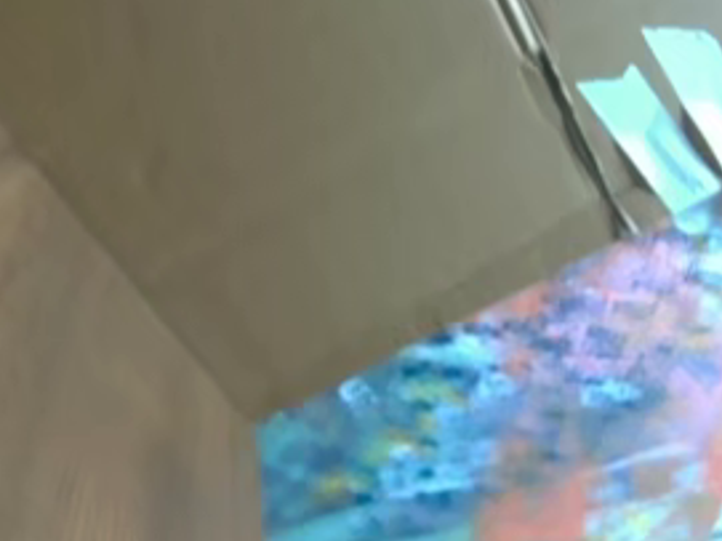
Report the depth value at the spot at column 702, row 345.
102.1 centimetres.
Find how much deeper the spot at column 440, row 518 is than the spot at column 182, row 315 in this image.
20.5 centimetres.
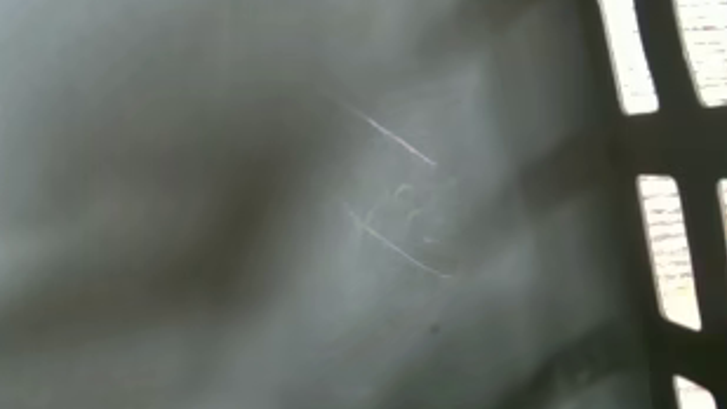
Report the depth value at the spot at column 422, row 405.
16.1 centimetres.
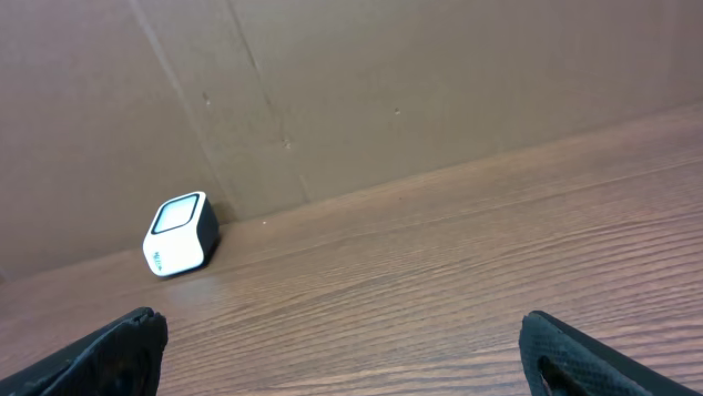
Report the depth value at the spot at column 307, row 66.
56.3 centimetres.
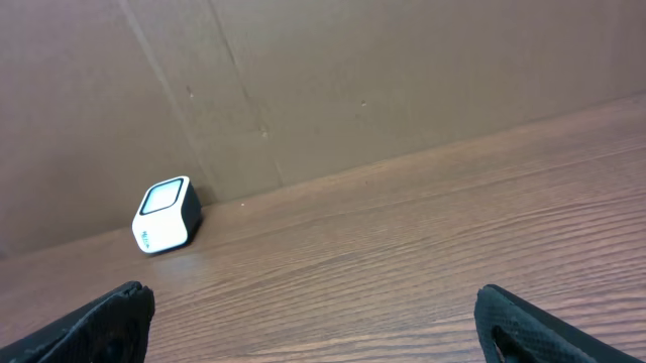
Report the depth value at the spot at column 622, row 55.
52.2 centimetres.
